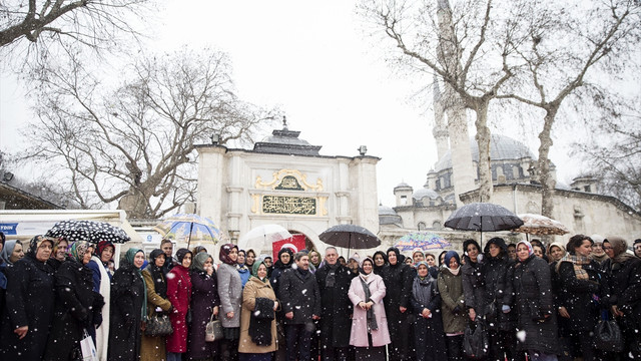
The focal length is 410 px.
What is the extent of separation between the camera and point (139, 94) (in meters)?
19.7

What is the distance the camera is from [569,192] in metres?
27.3

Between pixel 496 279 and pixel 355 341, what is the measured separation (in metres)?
2.12

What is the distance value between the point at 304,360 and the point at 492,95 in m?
11.1

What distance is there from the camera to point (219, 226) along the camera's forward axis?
46.7 ft

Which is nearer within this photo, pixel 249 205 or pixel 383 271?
pixel 383 271

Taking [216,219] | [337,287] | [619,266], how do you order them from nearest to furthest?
[619,266] < [337,287] < [216,219]

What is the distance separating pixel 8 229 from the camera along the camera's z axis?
1017cm

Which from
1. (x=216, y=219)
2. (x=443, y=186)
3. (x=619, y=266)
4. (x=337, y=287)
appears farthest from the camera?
(x=443, y=186)

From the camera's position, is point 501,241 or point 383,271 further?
point 383,271

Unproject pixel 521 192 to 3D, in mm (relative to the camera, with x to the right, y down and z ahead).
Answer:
(12104, 694, 24766)

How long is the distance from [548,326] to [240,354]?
3.90 meters

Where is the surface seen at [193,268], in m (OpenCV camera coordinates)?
(-1.74, 1.20, 5.64)

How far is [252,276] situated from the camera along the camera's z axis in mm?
6160

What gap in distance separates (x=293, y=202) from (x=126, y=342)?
10292mm

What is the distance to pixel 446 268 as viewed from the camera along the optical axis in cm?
595

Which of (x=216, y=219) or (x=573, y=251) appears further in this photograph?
(x=216, y=219)

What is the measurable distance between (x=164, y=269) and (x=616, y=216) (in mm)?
33506

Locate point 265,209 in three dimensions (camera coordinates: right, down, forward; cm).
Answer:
(-195, 102, 1470)

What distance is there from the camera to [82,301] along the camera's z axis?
4523mm

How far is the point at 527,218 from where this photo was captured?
25.1 feet

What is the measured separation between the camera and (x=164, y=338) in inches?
209

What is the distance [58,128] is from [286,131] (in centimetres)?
1050
